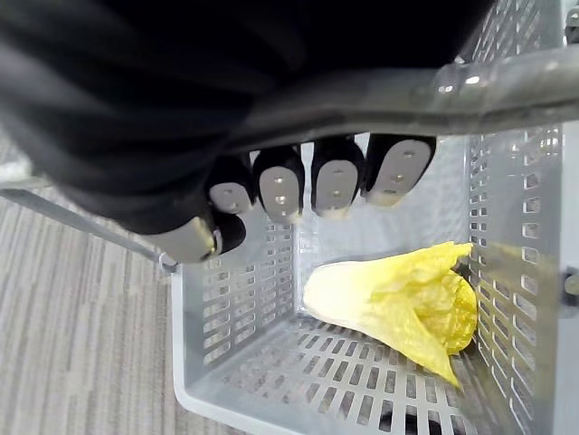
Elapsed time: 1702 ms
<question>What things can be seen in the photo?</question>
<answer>A black robotic hand with grey fingertip pads, a grey plastic basket, a yellow and white leafy vegetable, and a grey striped floor are in view.</answer>
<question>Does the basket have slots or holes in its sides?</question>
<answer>Yes, the sides of the basket are full of small slots.</answer>
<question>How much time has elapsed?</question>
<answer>1702 ms</answer>
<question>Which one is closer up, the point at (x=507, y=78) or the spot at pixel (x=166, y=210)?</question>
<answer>point at (x=507, y=78)</answer>
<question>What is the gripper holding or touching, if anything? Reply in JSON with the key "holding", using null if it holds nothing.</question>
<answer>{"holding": null}</answer>
